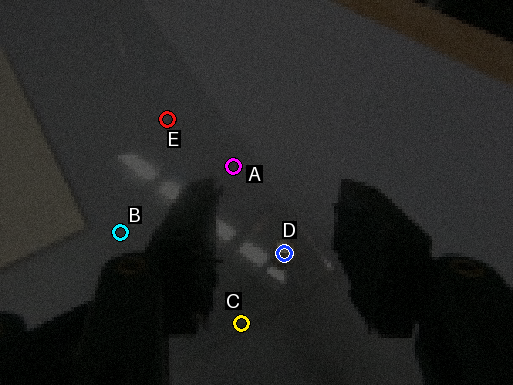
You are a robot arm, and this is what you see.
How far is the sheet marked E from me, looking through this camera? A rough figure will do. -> approx. 18 cm
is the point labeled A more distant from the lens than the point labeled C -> yep
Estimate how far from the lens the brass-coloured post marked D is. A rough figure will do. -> approx. 13 cm
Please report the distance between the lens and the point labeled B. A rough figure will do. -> approx. 14 cm
